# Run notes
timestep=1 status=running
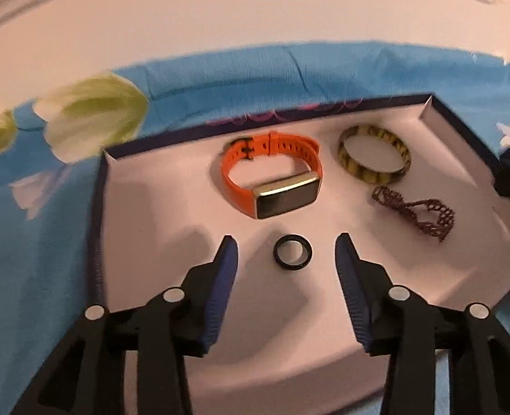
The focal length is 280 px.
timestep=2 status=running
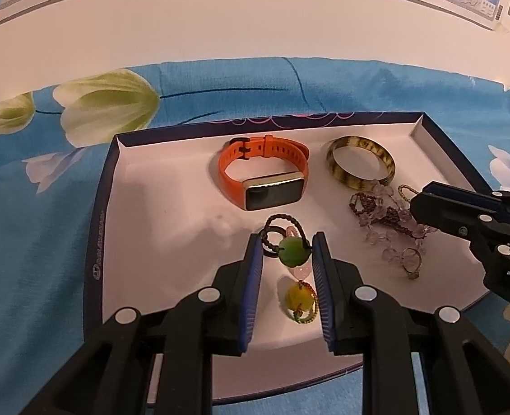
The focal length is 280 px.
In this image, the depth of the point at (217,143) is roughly 0.218 m.
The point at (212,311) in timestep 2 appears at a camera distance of 0.080 m.
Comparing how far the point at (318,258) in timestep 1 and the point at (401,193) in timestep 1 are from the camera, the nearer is the point at (318,258) in timestep 1.
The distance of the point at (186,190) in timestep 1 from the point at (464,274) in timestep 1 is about 0.197 m.
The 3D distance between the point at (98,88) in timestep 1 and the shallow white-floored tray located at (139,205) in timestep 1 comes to 0.129 m.
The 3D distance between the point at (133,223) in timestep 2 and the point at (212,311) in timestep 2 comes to 0.124 m.
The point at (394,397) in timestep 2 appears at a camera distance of 0.043 m.
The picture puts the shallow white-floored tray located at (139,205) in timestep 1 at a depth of 0.178 m.
